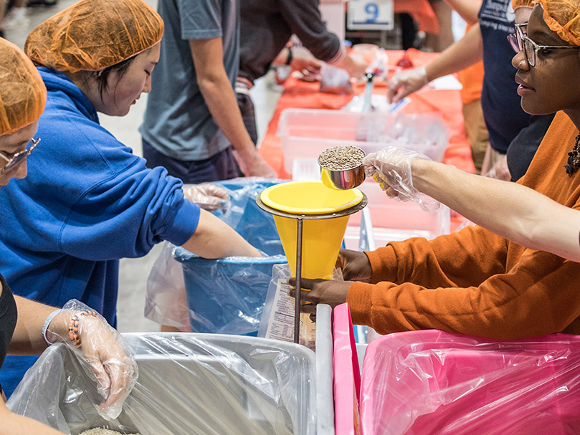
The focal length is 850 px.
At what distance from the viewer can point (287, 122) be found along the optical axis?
3.78 metres

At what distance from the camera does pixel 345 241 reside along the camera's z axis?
2.60 meters

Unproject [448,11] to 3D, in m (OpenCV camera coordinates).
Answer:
(1.10, -1.42, 5.75)

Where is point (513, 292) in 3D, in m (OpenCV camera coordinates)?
(0.41, 0.14, 1.53)

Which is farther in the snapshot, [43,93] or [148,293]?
[148,293]

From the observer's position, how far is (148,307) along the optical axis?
2279mm

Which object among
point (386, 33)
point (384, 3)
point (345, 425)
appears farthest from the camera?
point (386, 33)

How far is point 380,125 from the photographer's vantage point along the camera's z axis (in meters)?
3.59

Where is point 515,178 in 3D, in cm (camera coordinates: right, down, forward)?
(66, -12, 245)

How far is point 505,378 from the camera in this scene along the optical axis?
1554mm

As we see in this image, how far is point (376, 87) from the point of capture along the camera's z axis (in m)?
4.47

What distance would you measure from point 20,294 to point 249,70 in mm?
1827

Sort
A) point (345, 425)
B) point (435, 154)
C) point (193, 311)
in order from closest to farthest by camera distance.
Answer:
point (345, 425), point (193, 311), point (435, 154)

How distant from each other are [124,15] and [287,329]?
77cm

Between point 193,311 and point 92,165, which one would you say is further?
point 193,311

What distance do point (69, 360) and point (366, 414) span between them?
1.90 ft

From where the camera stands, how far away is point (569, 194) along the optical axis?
63.1 inches

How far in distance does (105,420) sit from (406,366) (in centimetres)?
57

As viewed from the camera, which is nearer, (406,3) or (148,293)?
(148,293)

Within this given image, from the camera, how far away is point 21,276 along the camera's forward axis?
6.19ft

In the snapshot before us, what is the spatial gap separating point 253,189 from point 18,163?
1.18m

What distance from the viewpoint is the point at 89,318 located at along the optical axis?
5.22 feet

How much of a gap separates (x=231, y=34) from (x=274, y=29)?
2.10 ft
